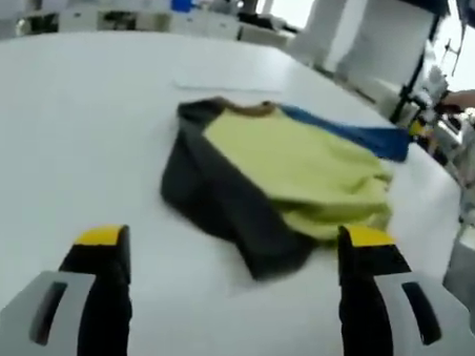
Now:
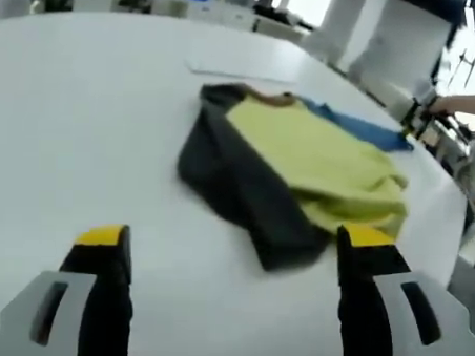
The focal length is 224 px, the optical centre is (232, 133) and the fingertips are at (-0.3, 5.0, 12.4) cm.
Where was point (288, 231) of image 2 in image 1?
[270, 242]
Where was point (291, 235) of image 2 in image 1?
[273, 245]
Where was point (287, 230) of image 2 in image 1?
[269, 241]
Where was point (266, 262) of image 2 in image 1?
[254, 271]
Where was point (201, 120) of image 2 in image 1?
[179, 140]
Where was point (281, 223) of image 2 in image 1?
[262, 234]
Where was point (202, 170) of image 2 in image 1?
[183, 190]
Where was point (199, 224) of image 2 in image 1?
[184, 240]
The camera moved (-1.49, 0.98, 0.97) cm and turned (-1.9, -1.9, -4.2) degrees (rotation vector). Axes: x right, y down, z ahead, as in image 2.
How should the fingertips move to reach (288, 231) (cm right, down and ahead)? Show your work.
Same point in image 1: (270, 242)
Lens distortion: too large to triangulate
Depth by eye ≈ 16.8 cm
Right of the camera ≈ 4.7 cm
Down from the camera ≈ 8.1 cm
Offset = (right, down, depth) − fingertips = (4.7, 8.1, 16.8) − (-0.3, 5.0, 12.4) = (5.0, 3.1, 4.4) cm
Between the fingers? no
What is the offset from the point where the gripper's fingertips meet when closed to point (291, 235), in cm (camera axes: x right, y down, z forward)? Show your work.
Same point in image 1: (273, 245)
Lens distortion: too large to triangulate
Depth by eye ≈ 16.6 cm
Right of the camera ≈ 4.9 cm
Down from the camera ≈ 8.4 cm
Offset = (right, down, depth) − fingertips = (4.9, 8.4, 16.6) − (-0.3, 5.0, 12.4) = (5.2, 3.4, 4.2) cm
Between the fingers? no
